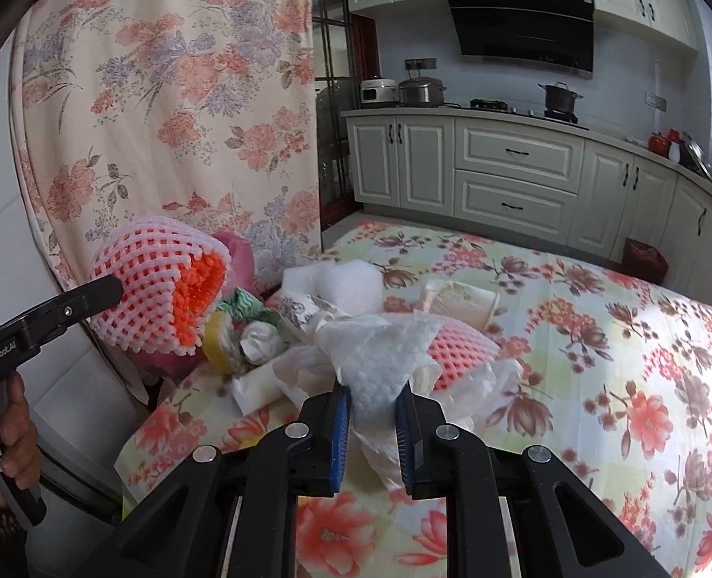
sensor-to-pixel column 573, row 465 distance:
177 mm
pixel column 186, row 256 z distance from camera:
142 mm
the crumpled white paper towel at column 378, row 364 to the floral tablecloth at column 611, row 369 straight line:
328 mm
